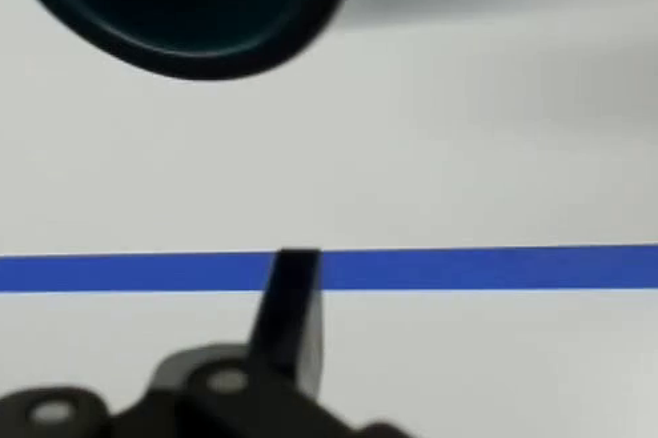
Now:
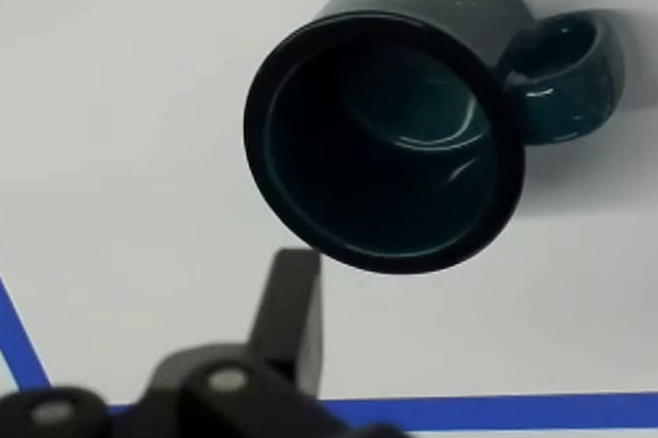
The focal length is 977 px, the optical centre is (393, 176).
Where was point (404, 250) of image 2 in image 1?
[205, 48]
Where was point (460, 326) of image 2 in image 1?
[342, 163]
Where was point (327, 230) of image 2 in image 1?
[97, 16]
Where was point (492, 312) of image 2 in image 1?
[379, 144]
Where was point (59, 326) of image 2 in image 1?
out of view
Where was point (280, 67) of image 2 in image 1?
out of view
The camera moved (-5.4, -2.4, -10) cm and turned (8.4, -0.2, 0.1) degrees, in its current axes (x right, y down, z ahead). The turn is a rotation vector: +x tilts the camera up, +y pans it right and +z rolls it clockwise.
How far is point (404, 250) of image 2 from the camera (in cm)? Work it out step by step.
In image 1: (205, 48)
Lens distortion: small
Corrected for the turn = (205, 48) rotated by (-8.4, 0.2, -0.1) degrees = (210, 192)
Disparity in x = 210 - 404 = -194 px
Pixels from centre = 210 - 393 = -183 px
Depth = (focal length * move right - pixels from centre * move ahead) / disparity = (977 * (-5.4) - (-183) * (-10)) / (-194) = (-5275.8 - 1830) / (-194) = -7105.8 / (-194) = 36.6 cm
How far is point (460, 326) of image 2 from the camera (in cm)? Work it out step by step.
In image 1: (342, 163)
Lens distortion: small
Corrected for the turn = (342, 163) rotated by (-8.4, 0.2, -0.1) degrees = (345, 307)
Disparity in x = 345 - 460 = -115 px
Pixels from centre = 345 - 393 = -48 px
Depth = (focal length * move right - pixels from centre * move ahead) / disparity = (977 * (-5.4) - (-48) * (-10)) / (-115) = (-5275.8 - 480) / (-115) = -5755.8 / (-115) = 50.1 cm
